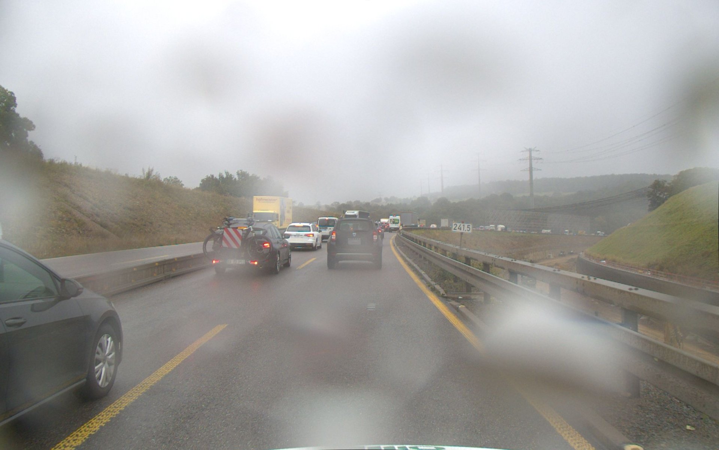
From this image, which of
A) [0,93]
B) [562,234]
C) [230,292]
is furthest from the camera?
[0,93]

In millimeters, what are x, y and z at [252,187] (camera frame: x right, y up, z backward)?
(-3023, 876, -16264)

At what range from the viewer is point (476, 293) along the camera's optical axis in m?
13.0

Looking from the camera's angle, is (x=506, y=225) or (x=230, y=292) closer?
(x=230, y=292)

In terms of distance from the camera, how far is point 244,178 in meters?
16.0

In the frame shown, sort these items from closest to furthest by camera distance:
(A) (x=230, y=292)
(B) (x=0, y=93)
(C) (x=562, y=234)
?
(A) (x=230, y=292) < (C) (x=562, y=234) < (B) (x=0, y=93)

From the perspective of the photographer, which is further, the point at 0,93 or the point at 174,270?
the point at 0,93

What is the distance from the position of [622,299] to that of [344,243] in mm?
14009

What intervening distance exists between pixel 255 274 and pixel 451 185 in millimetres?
5621

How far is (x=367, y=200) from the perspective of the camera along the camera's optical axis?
62.8ft

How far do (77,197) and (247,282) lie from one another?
126ft

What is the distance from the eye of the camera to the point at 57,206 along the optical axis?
4333cm

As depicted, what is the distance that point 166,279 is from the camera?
15.3 m

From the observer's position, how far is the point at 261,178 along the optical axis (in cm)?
1600

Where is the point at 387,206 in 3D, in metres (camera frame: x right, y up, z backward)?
(0.60, 0.36, -16.03)

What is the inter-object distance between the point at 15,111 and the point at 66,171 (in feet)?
110

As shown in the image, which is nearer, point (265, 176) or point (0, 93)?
point (265, 176)

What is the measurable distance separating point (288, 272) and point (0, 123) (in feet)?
246

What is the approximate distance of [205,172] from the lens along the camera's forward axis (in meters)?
15.7

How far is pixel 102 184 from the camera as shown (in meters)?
57.8

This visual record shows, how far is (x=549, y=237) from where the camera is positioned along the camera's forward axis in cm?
1557

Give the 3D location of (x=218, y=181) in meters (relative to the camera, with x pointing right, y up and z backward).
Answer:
(-3.83, 0.98, -15.76)

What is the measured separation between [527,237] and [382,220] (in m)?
3.82
